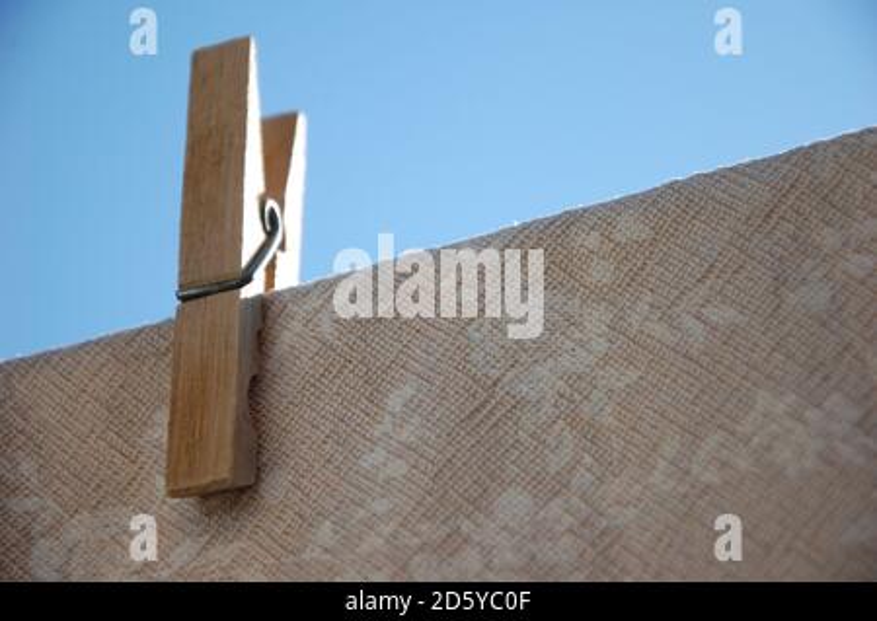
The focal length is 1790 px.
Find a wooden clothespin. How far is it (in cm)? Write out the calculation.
Location: (228, 265)
Opposite edges: (205, 491), (248, 39)
Span in the image = √((248 − 205)² + (491 − 39)²) = 454 px
True span ≈ 7.1 cm
Depth = focal length × true span / span in the image = 1790 × 7.1 / 454 = 28.0 cm
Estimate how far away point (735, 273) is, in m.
0.257
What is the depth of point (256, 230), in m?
0.286
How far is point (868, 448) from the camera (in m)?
0.240
